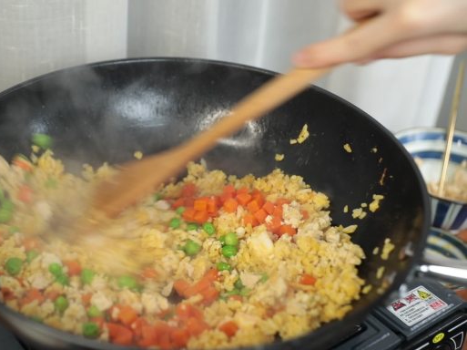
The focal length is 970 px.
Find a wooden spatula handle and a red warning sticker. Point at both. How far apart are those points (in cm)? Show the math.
Wooden spatula handle: pixel (249, 109), depth ≈ 61.5 cm
Red warning sticker: pixel (416, 305), depth ≈ 63.4 cm
Gap across the image ≈ 16.8 cm
Depth gap = 63.4 - 61.5 = 1.9 cm
Distance = √(gap across the image² + depth gap²) = √(16.8² + 1.9²) = 16.9 cm
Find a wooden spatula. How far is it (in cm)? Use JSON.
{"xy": [196, 146], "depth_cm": 64.2}
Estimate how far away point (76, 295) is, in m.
0.61
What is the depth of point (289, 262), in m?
0.65
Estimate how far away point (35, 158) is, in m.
0.69
